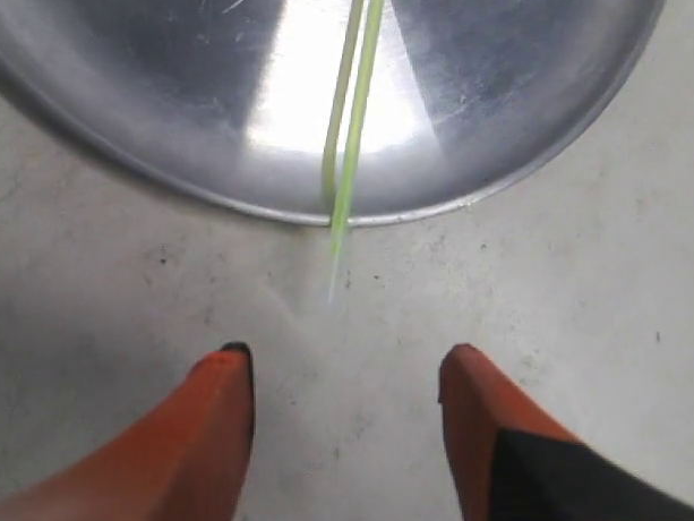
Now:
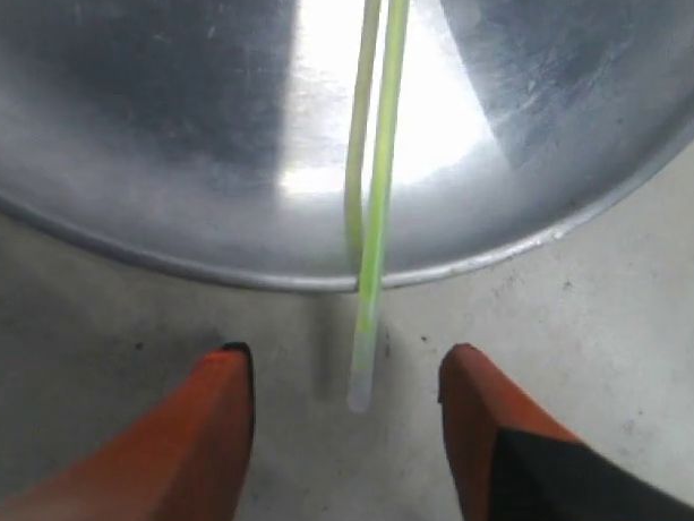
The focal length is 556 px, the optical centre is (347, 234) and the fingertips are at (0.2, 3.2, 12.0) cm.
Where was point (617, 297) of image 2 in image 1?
[520, 259]
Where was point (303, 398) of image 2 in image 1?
[282, 311]
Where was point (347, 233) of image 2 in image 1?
[322, 184]
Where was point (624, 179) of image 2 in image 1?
[523, 165]
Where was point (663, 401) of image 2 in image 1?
[555, 344]
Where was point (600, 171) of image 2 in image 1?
[508, 160]
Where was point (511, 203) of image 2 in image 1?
[443, 176]
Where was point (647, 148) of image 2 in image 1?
[541, 146]
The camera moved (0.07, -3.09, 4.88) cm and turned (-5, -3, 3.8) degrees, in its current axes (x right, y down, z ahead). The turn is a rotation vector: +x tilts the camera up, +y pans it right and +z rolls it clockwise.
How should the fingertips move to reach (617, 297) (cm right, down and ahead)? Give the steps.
Match in image 1: (520, 259)
Lens distortion: small
Without the rotation = (520, 259) rotated by (5, 3, -3.8) degrees = (552, 198)
Shift in y = 198 − 297 = -99 px
Pixels from centre = 198 − 234 = -36 px
Depth = (focal length × move down − pixels from centre × move ahead) ÷ shift = (556 × (-3.09) − (-36) × 4.88) ÷ (-99) = (-1718.04 − (-175.68)) ÷ (-99) = -1542.36 ÷ (-99) = 15.6 cm
Right of the camera = (x − centre x) × depth ÷ focal length = (617 − 347) × 15.6 ÷ 556 = 7.6 cm
Down from the camera = (y − centre y) × depth ÷ focal length = (297 − 234) × 15.6 ÷ 556 = 1.8 cm
Offset = (right, down, depth) − fingertips = (7.6, 1.8, 15.6) − (0.2, 3.2, 12.0) = (7.4, -1.4, 3.6) cm
Would closing now pinch that exact spot? no
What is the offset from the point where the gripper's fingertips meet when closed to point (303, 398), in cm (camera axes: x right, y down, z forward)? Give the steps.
Match in image 1: (282, 311)
Lens distortion: small
Without the rotation = (282, 311) rotated by (5, 3, -3.8) degrees = (315, 265)
Shift in y = 265 − 398 = -133 px
Pixels from centre = 265 − 234 = 31 px
Depth = (focal length × move down − pixels from centre × move ahead) ÷ shift = (556 × (-3.09) − 31 × 4.88) ÷ (-133) = (-1718.04 − 151.28) ÷ (-133) = -1869.32 ÷ (-133) = 14.1 cm
Right of the camera = (x − centre x) × depth ÷ focal length = (303 − 347) × 14.1 ÷ 556 = -1.1 cm
Down from the camera = (y − centre y) × depth ÷ focal length = (398 − 234) × 14.1 ÷ 556 = 4.2 cm
Offset = (right, down, depth) − fingertips = (-1.1, 4.2, 14.1) − (0.2, 3.2, 12.0) = (-1.3, 1.0, 2.1) cm
Would closing now pinch that exact spot? no
